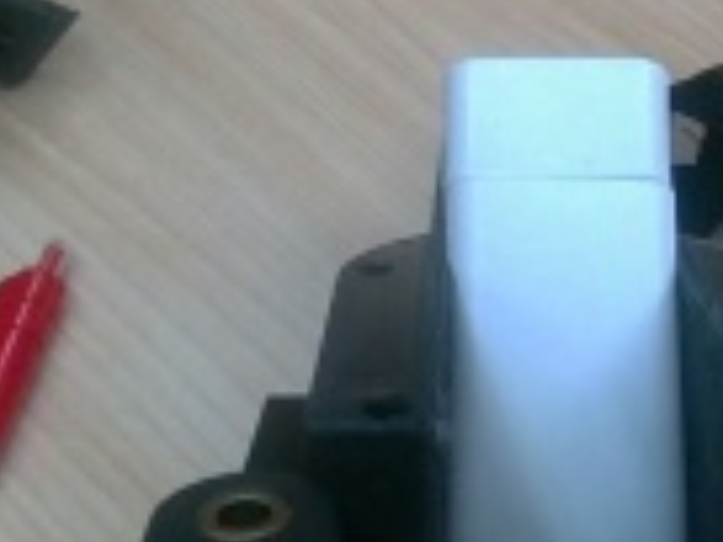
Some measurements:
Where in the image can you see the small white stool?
Not visible
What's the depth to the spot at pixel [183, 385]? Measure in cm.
25.7
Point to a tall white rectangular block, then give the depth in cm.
[566, 449], 9.4 centimeters
